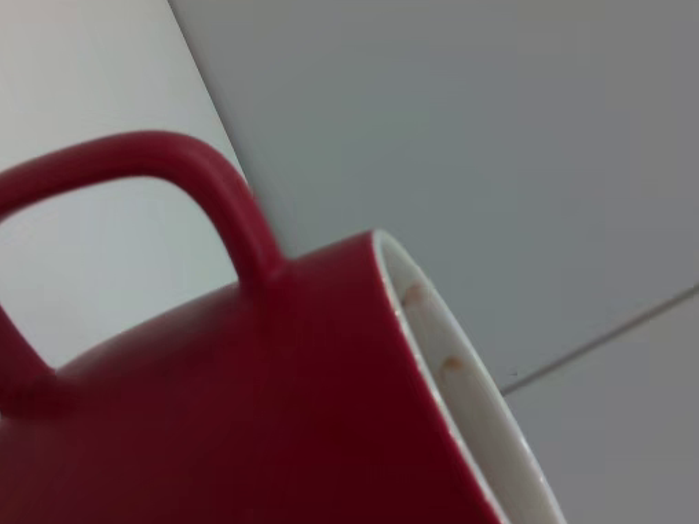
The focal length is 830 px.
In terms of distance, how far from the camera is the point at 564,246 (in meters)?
0.411

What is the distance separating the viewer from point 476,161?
43.6cm

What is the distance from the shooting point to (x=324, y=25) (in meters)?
0.482

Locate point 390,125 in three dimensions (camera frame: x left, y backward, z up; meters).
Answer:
(-0.022, -0.457, 0.075)

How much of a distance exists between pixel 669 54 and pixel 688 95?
23mm

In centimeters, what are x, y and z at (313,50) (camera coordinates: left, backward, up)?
(2.1, -48.2, 12.2)

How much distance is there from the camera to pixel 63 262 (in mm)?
249

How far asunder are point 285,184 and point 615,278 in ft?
0.615

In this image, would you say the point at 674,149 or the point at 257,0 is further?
the point at 257,0

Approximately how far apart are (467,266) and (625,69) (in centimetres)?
12.4

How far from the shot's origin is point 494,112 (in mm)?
436

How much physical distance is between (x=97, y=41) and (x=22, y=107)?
10.7 cm

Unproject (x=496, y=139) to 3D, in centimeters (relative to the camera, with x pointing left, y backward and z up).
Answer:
(-7.6, -43.4, 6.4)

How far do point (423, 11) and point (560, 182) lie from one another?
0.125m

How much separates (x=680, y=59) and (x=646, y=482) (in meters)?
0.201

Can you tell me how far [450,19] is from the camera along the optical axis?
0.453m

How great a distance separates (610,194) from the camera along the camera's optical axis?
0.408 meters

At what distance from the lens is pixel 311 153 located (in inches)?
18.58

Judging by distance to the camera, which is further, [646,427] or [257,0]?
[257,0]

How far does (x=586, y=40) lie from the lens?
0.424 meters
